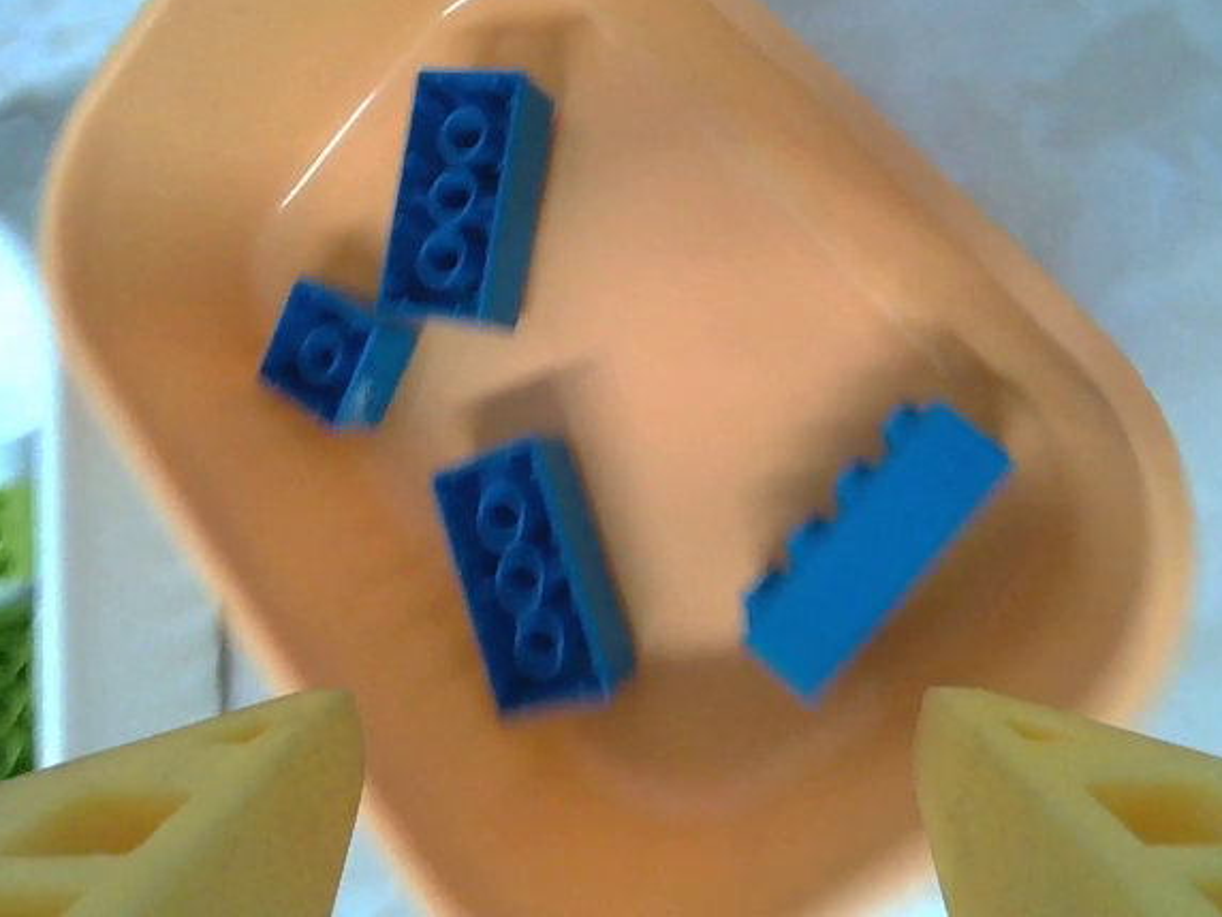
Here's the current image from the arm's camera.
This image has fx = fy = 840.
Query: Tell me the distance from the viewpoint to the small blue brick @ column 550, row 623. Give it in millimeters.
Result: 204
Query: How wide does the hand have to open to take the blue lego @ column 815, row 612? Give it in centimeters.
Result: 2
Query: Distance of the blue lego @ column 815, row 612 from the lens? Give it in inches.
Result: 7
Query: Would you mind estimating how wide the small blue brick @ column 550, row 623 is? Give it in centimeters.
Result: 4
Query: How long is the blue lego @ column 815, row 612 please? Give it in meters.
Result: 0.06
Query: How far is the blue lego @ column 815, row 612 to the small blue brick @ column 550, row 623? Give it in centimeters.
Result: 7
